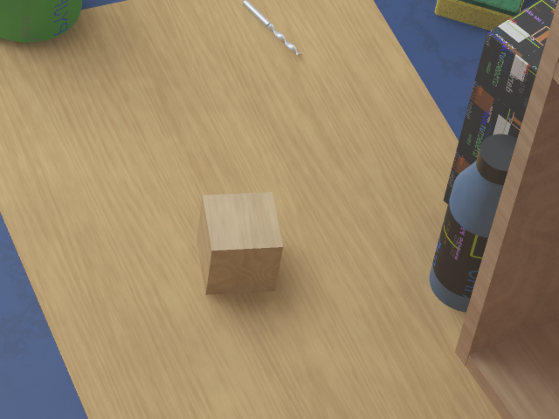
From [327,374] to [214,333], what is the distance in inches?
2.98

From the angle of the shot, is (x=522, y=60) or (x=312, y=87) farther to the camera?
(x=312, y=87)

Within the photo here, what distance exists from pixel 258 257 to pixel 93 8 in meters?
0.274

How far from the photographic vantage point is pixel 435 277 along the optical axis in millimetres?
1370

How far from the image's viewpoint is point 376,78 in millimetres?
1497

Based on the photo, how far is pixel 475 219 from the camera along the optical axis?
4.282 feet

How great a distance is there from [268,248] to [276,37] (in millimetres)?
232

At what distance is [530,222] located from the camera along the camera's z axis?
4.094 ft

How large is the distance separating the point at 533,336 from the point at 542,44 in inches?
7.35

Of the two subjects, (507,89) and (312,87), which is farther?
(312,87)

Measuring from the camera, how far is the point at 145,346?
4.352 feet

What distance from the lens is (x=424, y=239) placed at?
4.617 ft

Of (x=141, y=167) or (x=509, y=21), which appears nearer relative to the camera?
(x=509, y=21)

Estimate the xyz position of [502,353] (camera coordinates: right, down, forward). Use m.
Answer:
(0.140, 0.091, 1.338)

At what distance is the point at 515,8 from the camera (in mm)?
1521

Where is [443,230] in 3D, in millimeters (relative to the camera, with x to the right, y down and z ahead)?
(103, 14, 1344)

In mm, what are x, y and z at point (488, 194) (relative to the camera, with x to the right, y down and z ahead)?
(127, -9, 1296)

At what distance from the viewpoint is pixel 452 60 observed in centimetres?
151.8

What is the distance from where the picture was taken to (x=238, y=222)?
4.397 feet

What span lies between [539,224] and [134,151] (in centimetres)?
30.8

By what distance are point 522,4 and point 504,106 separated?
25.1 centimetres
